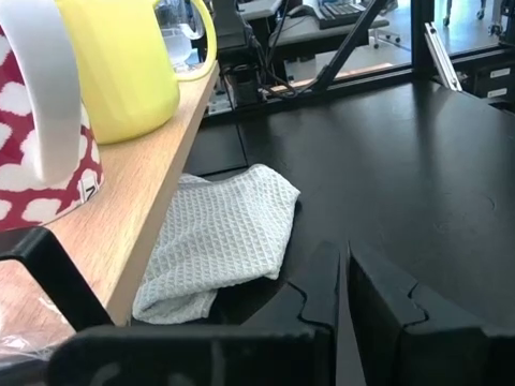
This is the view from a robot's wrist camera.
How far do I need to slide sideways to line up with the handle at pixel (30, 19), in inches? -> 3.6in left
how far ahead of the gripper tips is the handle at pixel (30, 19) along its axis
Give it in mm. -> roughly 13mm
